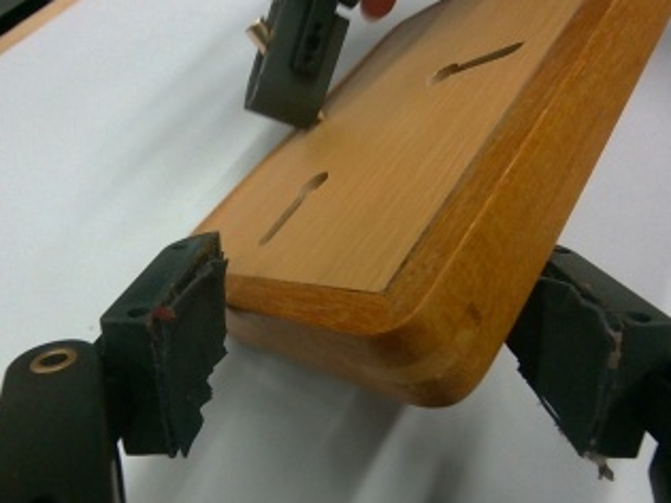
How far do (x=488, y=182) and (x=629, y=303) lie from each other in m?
0.03

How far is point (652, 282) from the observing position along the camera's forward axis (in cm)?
14.4

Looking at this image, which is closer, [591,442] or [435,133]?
[591,442]

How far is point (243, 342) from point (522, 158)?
0.352 feet

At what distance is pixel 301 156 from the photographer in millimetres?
164

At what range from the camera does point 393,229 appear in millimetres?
80

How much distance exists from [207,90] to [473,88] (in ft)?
0.62

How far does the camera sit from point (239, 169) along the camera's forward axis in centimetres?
20.9

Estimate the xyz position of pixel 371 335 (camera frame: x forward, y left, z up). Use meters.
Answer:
(0.065, -0.005, -0.012)

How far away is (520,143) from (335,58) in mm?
103

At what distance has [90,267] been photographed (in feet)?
0.62

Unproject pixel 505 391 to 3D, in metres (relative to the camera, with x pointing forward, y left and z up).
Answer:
(0.133, -0.048, -0.040)

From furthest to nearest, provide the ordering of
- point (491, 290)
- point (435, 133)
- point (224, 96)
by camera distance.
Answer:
point (224, 96)
point (435, 133)
point (491, 290)

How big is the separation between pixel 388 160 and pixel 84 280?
146 mm

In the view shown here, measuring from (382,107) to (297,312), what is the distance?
0.298ft

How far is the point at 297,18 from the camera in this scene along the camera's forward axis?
15.1 cm

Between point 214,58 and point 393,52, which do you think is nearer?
point 393,52

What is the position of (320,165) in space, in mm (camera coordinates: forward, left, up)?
(138, 5, 26)

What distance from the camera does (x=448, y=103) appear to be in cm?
10.4

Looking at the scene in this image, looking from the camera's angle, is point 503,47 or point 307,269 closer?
point 307,269

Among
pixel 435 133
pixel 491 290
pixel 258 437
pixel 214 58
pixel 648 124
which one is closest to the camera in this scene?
pixel 491 290

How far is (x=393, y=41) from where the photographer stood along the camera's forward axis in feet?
0.69

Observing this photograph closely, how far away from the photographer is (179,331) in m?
0.07
